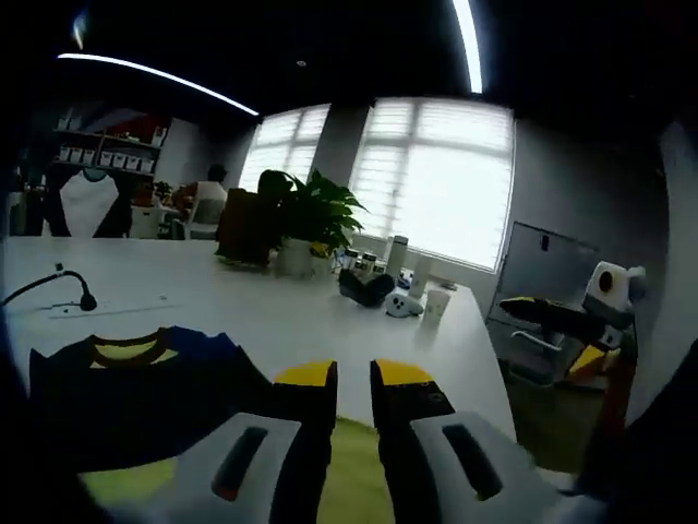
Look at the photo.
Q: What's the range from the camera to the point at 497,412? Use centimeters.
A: 23.3
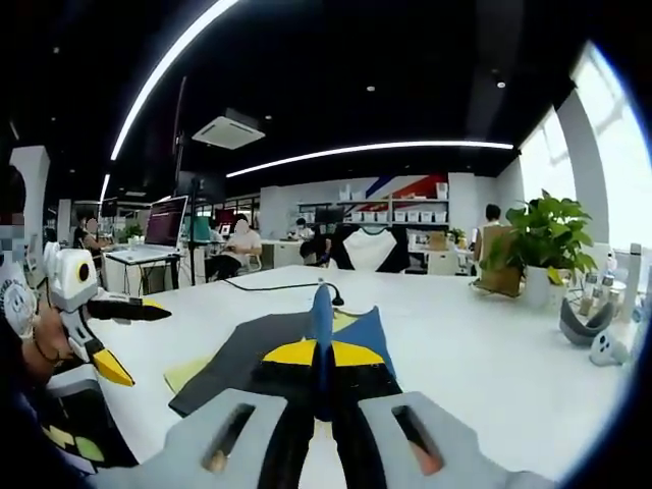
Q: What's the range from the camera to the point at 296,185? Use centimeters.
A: 566.9
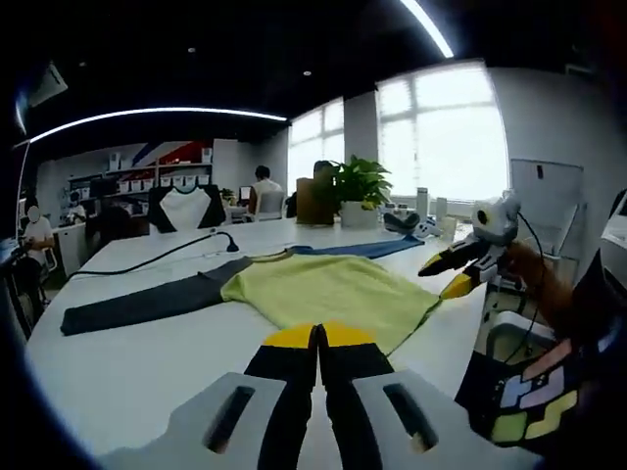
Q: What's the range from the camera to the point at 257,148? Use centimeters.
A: 533.0
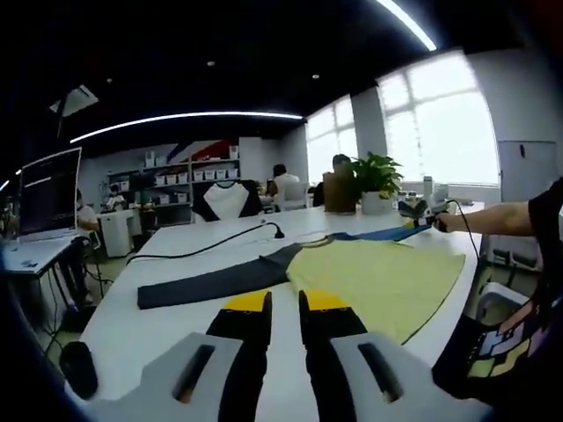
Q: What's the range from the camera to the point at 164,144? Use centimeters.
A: 431.2
